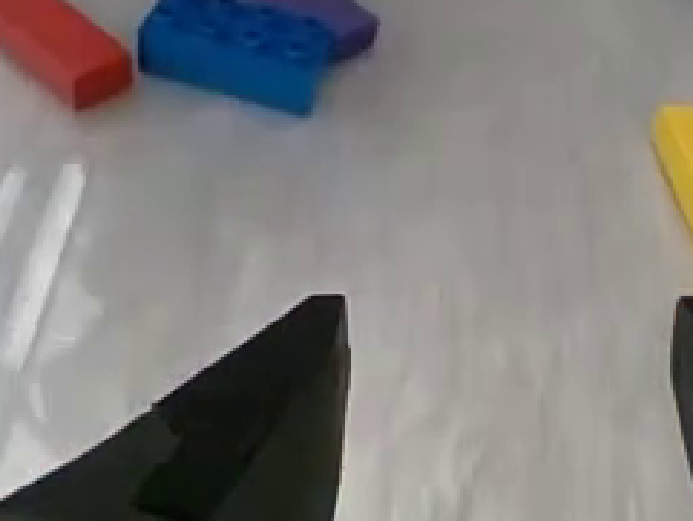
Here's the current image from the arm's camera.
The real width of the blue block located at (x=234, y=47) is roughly 3.3 centimeters.
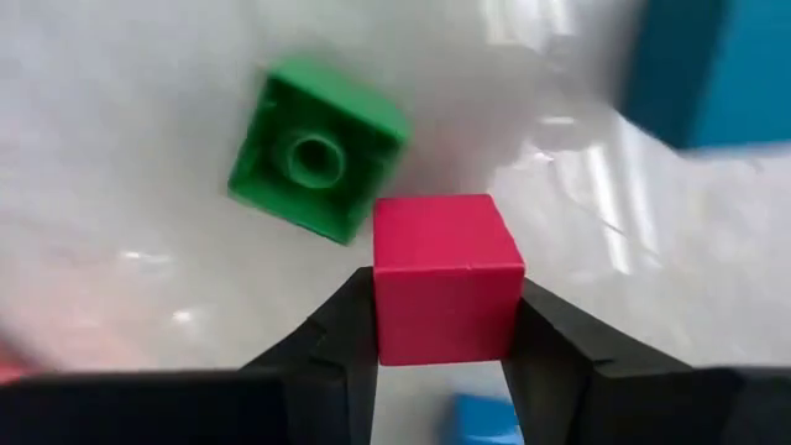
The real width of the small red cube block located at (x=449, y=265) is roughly 3.0 centimeters.
